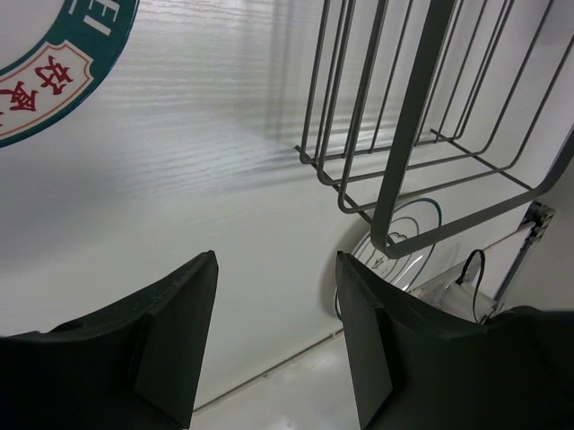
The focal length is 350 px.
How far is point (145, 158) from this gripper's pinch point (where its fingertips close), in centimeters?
10.6

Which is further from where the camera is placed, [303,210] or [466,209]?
[466,209]

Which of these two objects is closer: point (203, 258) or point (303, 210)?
point (203, 258)

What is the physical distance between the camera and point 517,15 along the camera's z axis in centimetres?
34.4

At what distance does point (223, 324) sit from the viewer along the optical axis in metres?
0.32

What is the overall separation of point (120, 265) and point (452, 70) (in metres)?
0.33

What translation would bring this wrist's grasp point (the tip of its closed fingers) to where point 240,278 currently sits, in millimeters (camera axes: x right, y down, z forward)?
(-36, 35, 151)

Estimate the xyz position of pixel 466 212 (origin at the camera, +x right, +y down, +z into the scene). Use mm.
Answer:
(262, -4, 519)

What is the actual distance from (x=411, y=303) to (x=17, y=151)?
184 mm

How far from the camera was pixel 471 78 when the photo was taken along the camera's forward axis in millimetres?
352

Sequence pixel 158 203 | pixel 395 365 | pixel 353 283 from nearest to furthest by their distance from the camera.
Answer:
pixel 395 365 → pixel 353 283 → pixel 158 203

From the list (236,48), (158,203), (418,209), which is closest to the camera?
(236,48)

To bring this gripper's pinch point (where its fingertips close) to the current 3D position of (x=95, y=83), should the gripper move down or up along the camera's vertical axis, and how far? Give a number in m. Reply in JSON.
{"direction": "up", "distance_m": 0.077}

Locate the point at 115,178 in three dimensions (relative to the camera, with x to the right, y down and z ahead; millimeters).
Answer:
(-99, -21, 197)

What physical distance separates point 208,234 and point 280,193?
0.06m

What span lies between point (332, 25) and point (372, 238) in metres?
0.15

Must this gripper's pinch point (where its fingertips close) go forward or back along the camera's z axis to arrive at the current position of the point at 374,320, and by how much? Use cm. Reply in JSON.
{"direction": "back", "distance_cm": 6.7}

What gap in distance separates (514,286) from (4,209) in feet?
3.71

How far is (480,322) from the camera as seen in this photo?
1.836 ft

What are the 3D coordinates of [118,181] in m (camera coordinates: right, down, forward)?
(-0.098, -0.019, 0.199)

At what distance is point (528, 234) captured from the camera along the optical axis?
807 millimetres

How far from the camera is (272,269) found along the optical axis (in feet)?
1.05

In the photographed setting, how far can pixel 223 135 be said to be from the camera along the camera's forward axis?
22.4cm

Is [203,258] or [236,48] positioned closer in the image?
[203,258]

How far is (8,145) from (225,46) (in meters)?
0.12

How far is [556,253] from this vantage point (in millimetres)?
870

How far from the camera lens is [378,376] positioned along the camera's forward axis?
8.0cm
